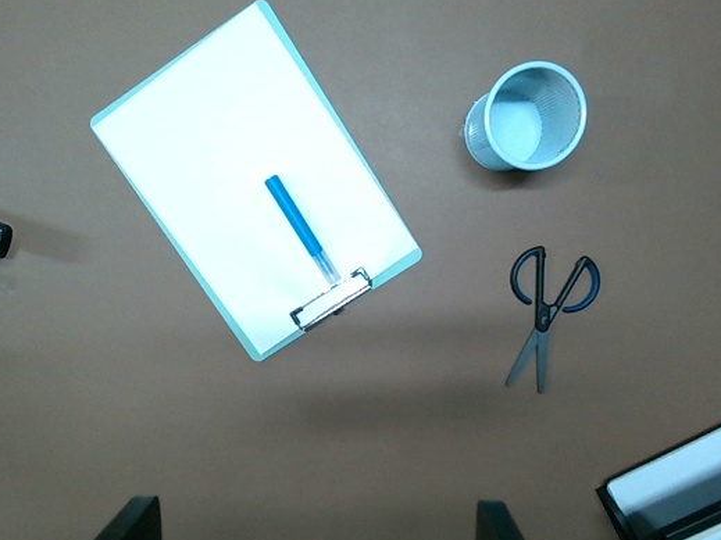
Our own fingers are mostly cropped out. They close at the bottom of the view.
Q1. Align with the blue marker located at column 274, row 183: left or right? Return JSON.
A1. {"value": "left"}

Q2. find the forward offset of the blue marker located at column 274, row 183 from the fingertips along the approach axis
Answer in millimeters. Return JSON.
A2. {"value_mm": 412}

